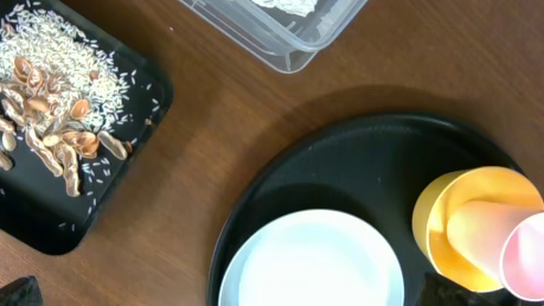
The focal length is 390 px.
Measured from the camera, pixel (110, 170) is 0.343 m away.
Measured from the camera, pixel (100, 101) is 0.334 m away.
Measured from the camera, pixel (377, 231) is 0.385 m away.
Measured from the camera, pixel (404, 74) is 0.401 m away.
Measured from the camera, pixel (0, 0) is 0.311 m away.
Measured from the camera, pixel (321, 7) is 0.369 m away.
